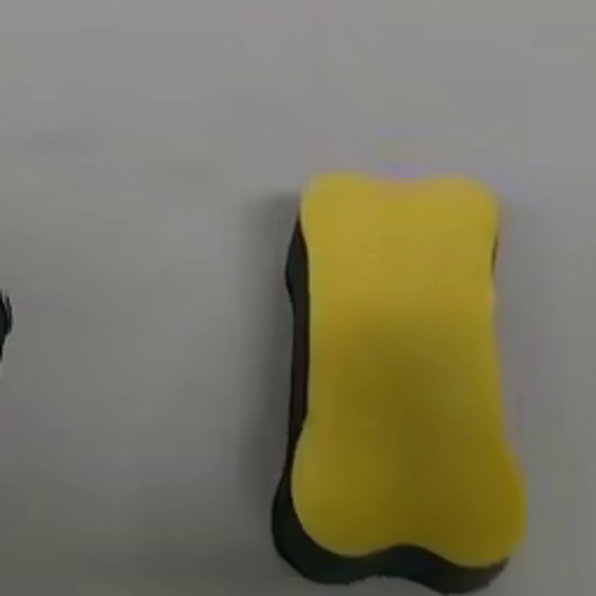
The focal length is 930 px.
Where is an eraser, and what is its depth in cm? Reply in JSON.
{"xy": [397, 374], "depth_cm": 15.2}
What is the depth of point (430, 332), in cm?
15.7
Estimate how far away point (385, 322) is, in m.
0.157
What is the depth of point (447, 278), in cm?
16.2
